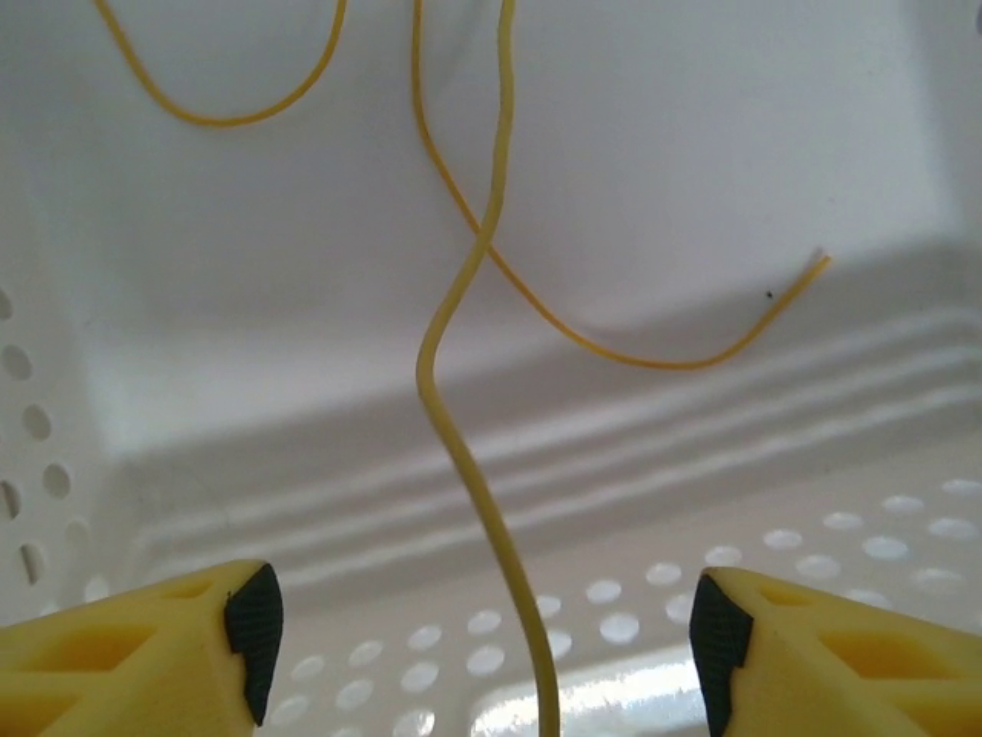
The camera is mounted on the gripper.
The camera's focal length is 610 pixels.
What's the left-right separation from the fingertips to the white perforated plastic basket at column 220, row 295 (m)?
Answer: left 0.070 m
Up or down, in the image from the gripper's camera, to point the fingers at the white perforated plastic basket at column 220, row 295?
Answer: up
